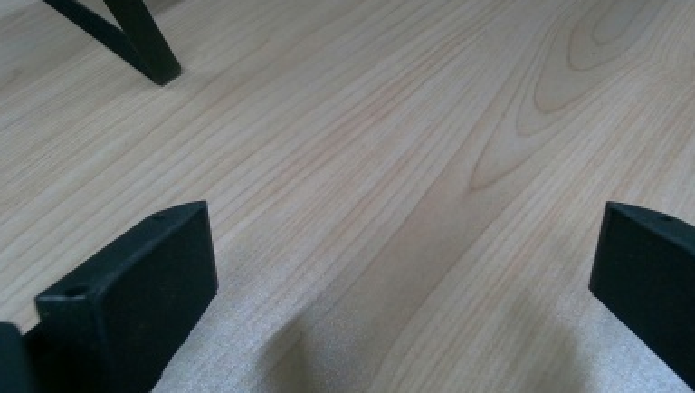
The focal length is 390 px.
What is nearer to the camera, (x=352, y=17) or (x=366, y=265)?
(x=366, y=265)

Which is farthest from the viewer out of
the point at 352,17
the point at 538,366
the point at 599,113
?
the point at 352,17

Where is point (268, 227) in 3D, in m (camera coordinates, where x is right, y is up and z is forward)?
(-0.037, -0.015, 0.188)

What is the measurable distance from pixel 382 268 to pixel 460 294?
0.034 m

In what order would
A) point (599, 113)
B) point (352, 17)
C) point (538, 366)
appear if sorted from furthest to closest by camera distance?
point (352, 17) → point (599, 113) → point (538, 366)

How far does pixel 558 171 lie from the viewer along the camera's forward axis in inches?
7.21

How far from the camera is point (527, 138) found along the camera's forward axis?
197 mm

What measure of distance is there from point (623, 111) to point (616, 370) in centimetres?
13.4

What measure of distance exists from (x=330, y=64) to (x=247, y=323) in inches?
6.49

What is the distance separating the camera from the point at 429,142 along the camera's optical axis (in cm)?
20.4

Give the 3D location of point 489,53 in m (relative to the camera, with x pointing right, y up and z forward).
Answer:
(0.088, 0.088, 0.239)

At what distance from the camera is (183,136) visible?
0.230 metres

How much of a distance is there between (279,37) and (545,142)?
0.188m

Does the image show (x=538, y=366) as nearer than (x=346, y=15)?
Yes

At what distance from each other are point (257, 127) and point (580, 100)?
7.04 inches

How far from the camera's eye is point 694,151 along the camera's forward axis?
0.584ft

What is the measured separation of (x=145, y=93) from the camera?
0.256 metres

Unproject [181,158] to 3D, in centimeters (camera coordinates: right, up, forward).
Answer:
(-9.1, 2.1, 22.0)

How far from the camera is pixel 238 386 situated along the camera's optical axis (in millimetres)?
150

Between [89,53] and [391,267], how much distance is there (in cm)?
27.6

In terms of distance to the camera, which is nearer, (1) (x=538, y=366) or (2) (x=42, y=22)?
(1) (x=538, y=366)

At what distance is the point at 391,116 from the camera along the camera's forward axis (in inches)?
8.59

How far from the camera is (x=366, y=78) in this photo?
9.38 inches
